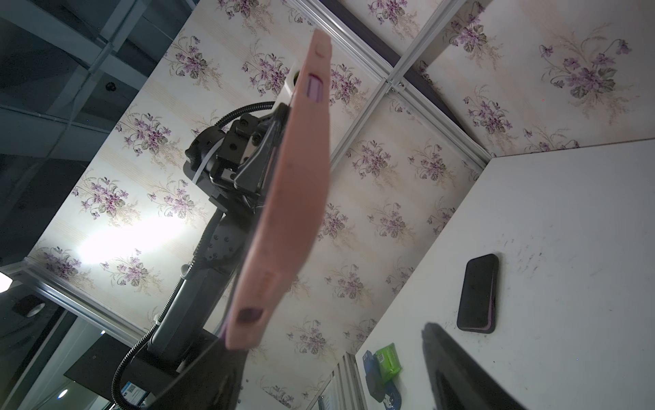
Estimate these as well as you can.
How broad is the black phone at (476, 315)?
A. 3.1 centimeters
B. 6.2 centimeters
B
